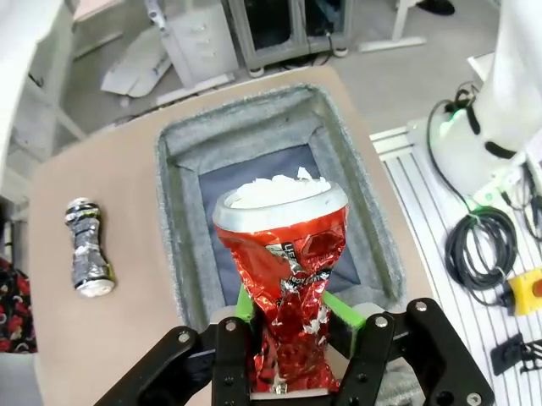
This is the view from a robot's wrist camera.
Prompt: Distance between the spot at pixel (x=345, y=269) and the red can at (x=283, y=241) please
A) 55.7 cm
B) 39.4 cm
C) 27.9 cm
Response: C) 27.9 cm

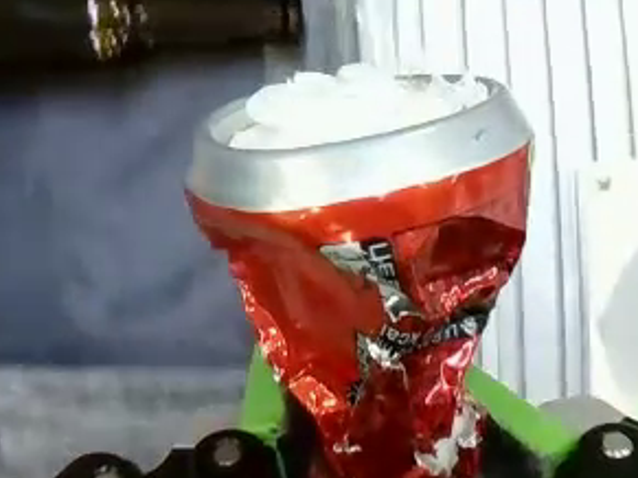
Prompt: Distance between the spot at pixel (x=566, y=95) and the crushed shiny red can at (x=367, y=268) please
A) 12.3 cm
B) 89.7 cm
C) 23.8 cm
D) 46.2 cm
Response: D) 46.2 cm

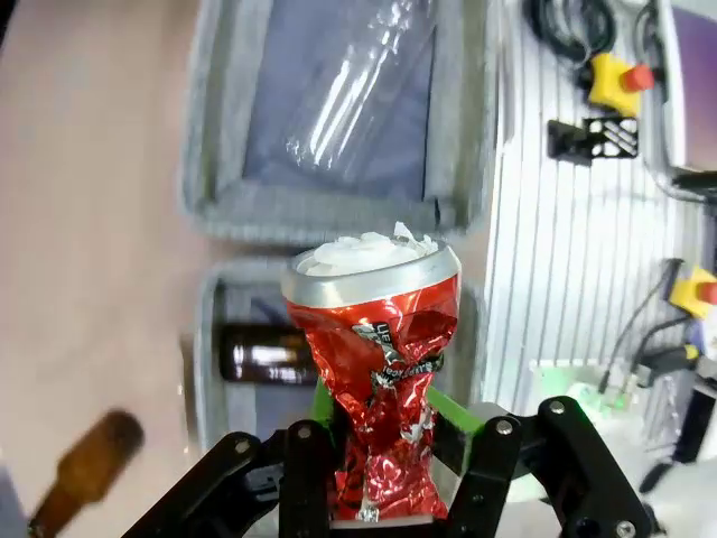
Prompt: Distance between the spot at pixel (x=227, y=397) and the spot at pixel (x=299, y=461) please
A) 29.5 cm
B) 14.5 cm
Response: A) 29.5 cm

